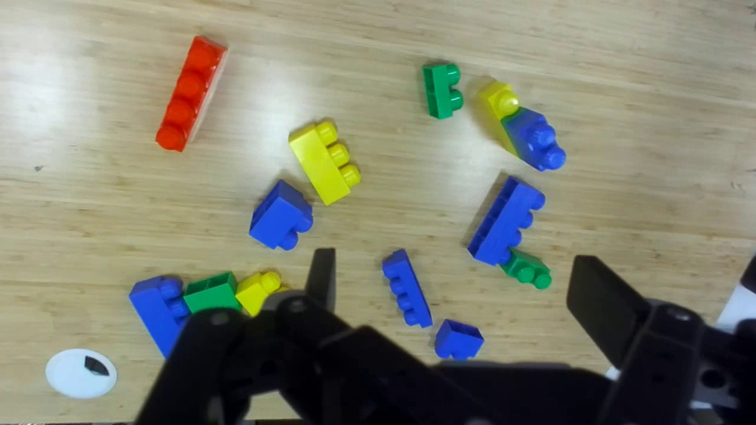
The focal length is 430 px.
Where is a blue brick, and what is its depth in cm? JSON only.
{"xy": [460, 340], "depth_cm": 70.1}
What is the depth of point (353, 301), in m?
0.67
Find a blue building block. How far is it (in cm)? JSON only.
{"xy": [397, 267], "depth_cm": 62.5}
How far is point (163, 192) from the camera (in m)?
0.56
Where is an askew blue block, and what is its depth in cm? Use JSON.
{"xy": [497, 235], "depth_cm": 62.5}
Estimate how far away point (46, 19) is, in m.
0.46
